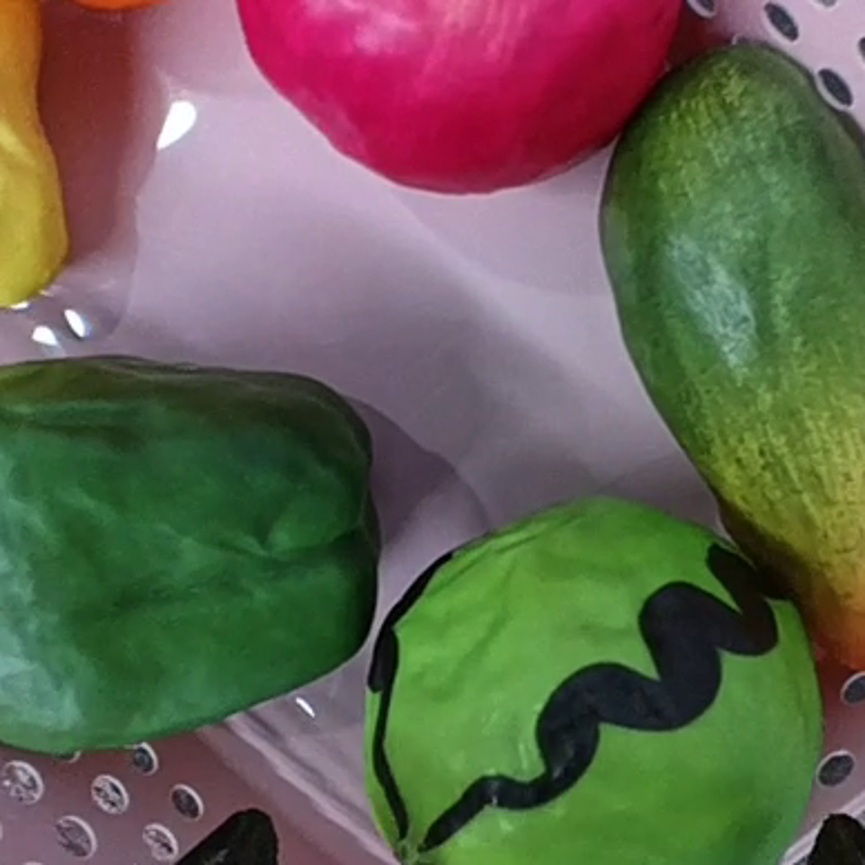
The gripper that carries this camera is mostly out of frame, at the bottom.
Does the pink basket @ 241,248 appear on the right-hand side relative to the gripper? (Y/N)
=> N
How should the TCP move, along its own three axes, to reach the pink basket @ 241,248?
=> 64 millimeters left, 66 millimeters up and 93 millimeters forward
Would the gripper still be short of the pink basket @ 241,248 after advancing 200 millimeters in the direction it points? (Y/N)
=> N
